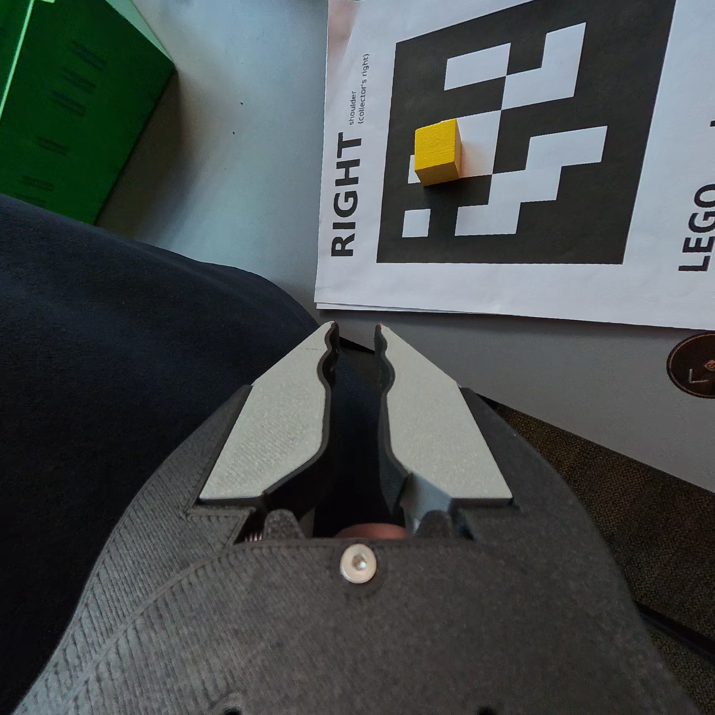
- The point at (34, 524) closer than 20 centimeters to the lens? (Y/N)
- Y
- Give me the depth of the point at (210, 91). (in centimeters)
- Estimated at 29.3 centimeters.
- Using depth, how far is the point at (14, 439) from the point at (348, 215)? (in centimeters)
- They're about 22.6 centimeters apart.
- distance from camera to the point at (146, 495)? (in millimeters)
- 64 millimeters.
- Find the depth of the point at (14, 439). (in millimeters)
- It's about 93 millimeters away.
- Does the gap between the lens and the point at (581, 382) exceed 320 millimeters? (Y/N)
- N
